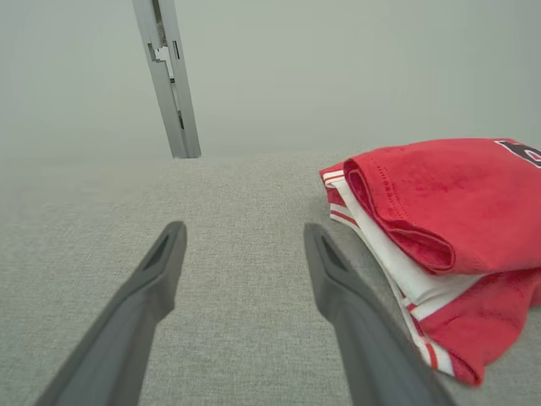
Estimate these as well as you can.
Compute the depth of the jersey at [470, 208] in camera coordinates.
8.5 in.
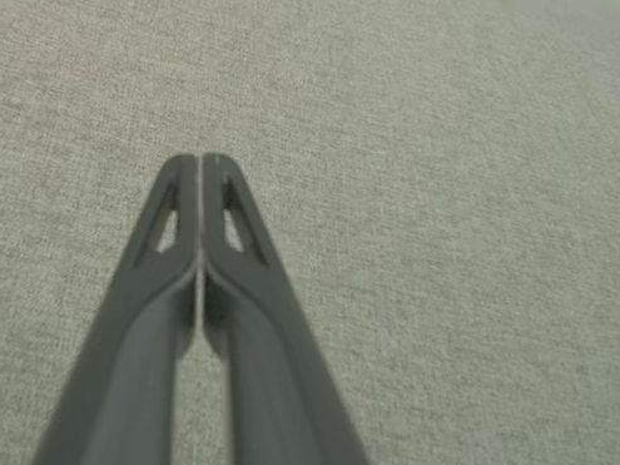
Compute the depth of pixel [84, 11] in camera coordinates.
8.5 in.
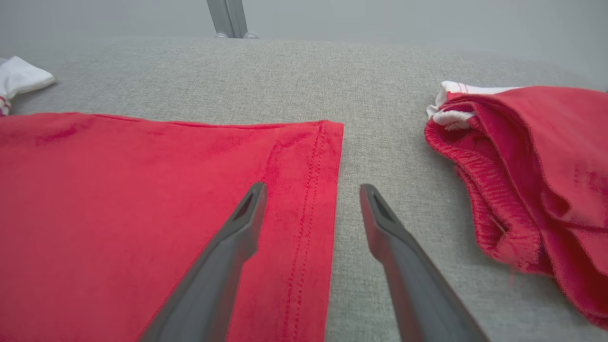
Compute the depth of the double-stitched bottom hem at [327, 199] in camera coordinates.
5.3 in.
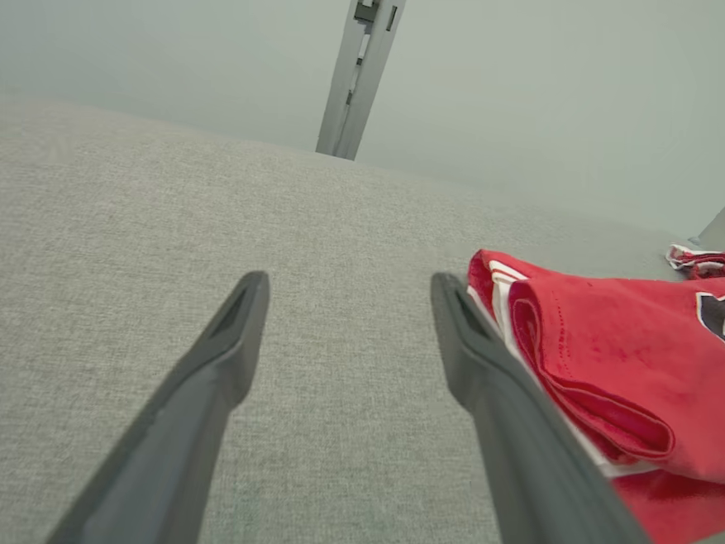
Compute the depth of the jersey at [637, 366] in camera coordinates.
9.1 in.
